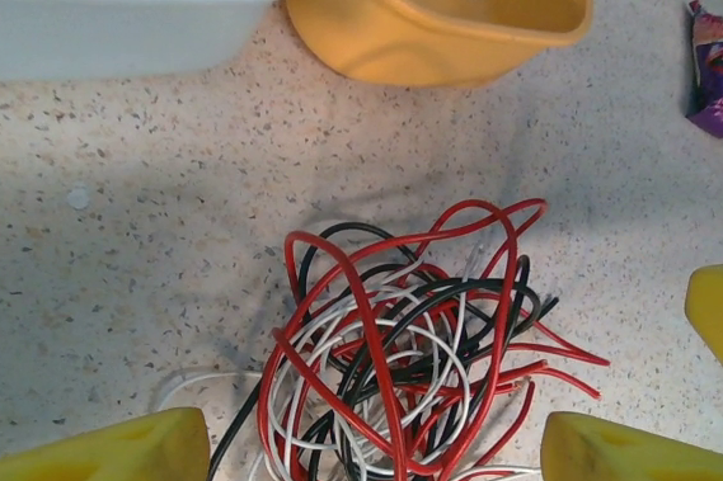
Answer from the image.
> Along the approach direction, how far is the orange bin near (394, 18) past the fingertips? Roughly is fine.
Approximately 0.15 meters
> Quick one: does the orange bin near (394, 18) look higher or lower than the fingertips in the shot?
Higher
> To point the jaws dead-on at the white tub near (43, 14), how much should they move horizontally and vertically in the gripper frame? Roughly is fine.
0.09 meters to the left, 0.07 meters up
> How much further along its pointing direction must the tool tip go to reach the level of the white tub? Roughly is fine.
Approximately 0.08 meters
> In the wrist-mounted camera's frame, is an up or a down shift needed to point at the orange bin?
Up
